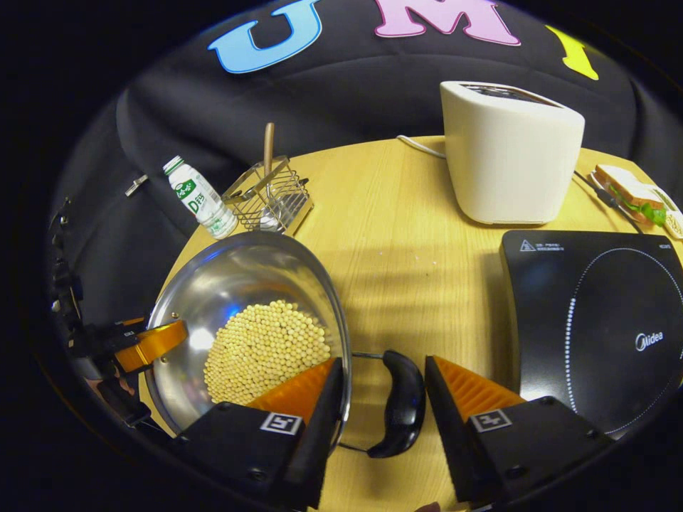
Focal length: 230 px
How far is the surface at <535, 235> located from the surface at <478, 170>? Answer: Around 8.8 centimeters, point to point.
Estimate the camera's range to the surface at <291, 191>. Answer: Around 33.3 centimeters.
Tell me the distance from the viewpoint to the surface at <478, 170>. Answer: 17.6 centimeters, roughly.
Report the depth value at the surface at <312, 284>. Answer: About 19.2 centimeters from the camera.
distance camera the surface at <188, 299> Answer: It's about 23.5 centimeters away.
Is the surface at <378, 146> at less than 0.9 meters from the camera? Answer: Yes.
